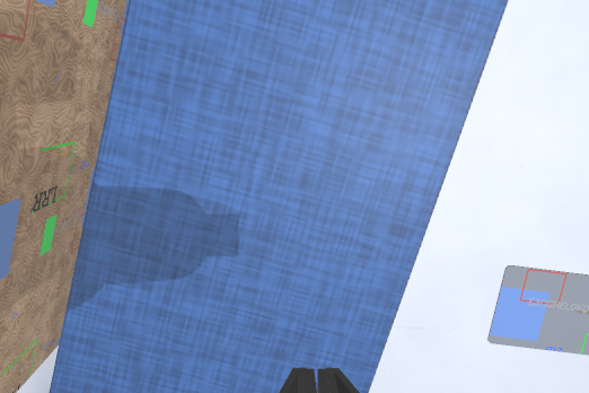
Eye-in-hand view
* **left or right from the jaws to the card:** Right
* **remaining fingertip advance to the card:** 6.5 inches
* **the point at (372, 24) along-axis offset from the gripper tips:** 6.3 inches
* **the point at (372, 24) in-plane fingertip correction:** Right 1.7 inches, then up 4.8 inches
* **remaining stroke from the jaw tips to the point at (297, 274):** 6.5 inches
